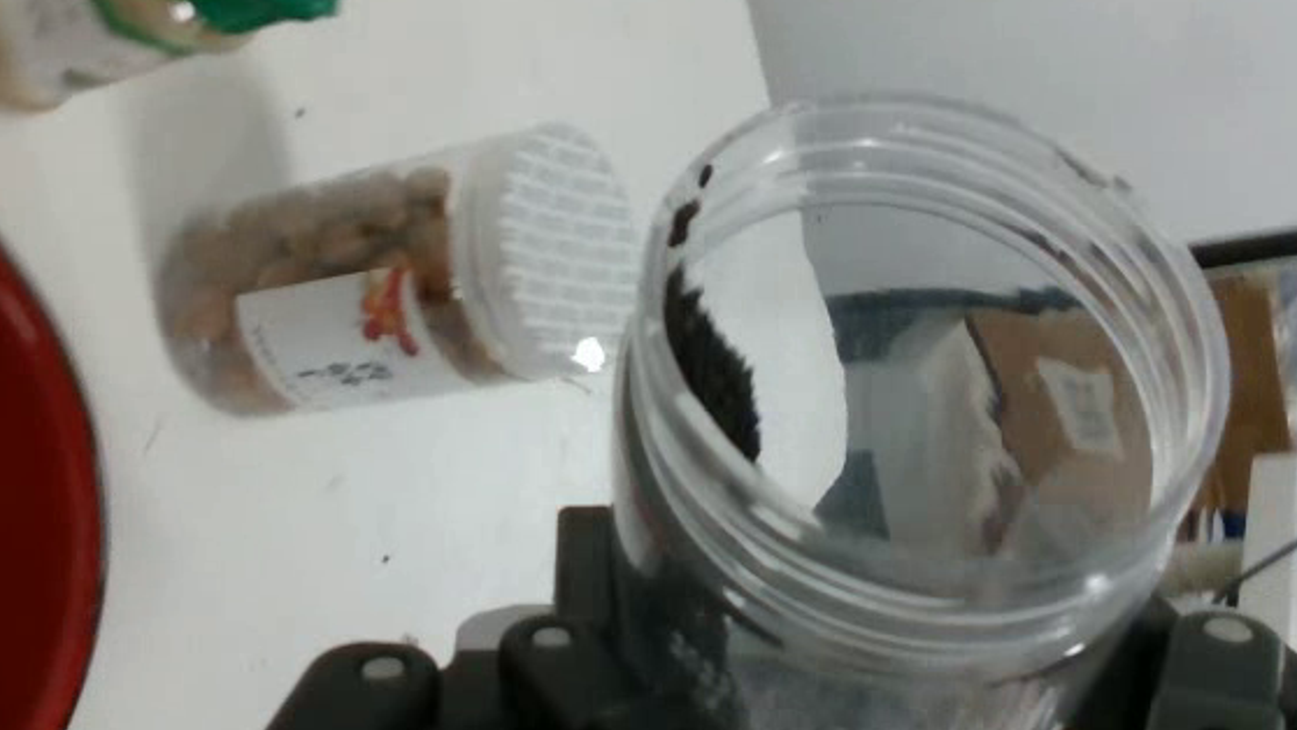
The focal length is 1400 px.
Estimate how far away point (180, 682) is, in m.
0.383
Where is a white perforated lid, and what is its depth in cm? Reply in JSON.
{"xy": [549, 254], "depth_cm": 34.4}
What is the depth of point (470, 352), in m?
0.347
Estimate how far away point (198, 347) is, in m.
0.384
